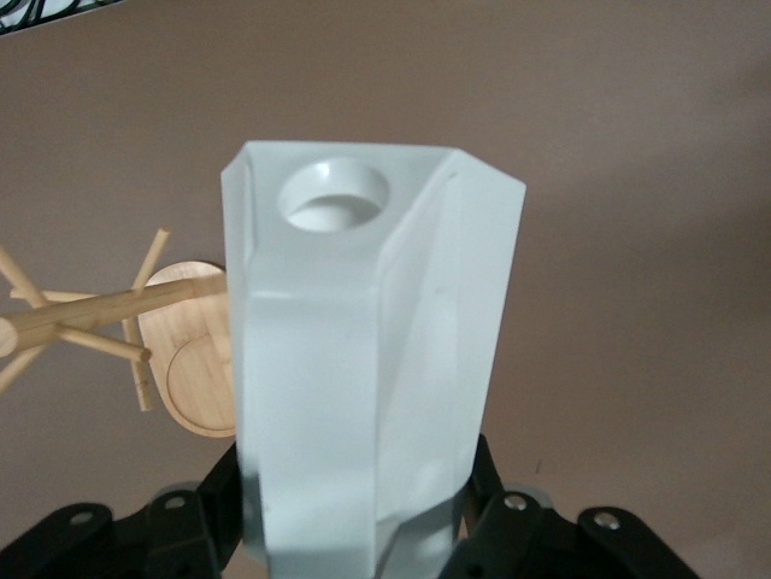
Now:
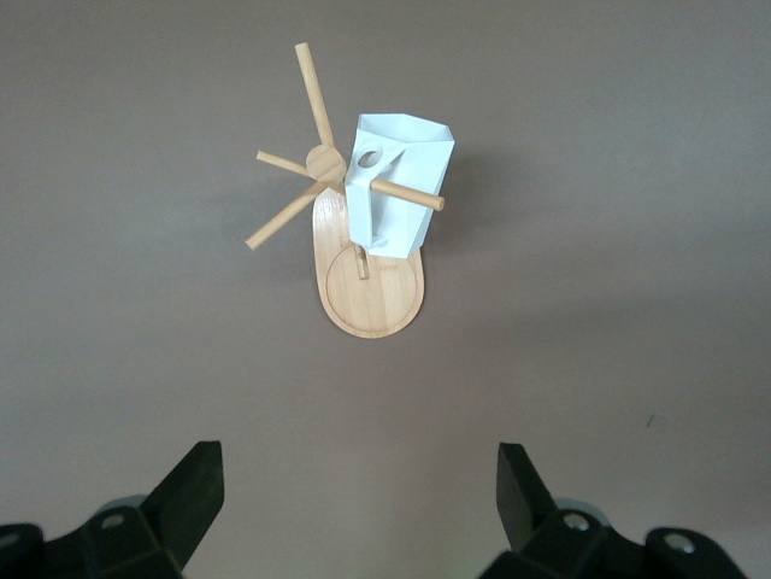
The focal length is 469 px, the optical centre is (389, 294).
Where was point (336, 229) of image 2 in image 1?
[167, 331]
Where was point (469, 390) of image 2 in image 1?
hidden
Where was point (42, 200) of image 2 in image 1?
out of view
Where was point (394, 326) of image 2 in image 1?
hidden
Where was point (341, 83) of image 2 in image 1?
[144, 177]
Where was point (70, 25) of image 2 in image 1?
out of view
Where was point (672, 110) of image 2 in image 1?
[493, 149]
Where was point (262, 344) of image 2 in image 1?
[114, 460]
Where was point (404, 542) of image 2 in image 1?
out of view
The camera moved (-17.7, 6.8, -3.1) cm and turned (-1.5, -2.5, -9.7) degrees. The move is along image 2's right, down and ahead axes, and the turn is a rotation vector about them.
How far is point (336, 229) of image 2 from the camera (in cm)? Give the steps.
Match in image 1: (167, 331)
Lens distortion: small
With the camera's turn undone = (167, 331) rotated by (1.5, 2.5, 9.7) degrees = (190, 283)
Disparity in x = 190 - 336 = -146 px
Pixels from centre = 190 - 389 = -199 px
Depth = (focal length * move right - pixels from centre * move ahead) / disparity = (469 * (-17.7) - (-199) * (-3.1)) / (-146) = (-8301.3 - 616.9) / (-146) = -8918.2 / (-146) = 61.1 cm
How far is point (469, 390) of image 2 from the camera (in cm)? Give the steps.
Match in image 1: hidden, so can't triangulate
Estimated depth ≈ 63.8 cm
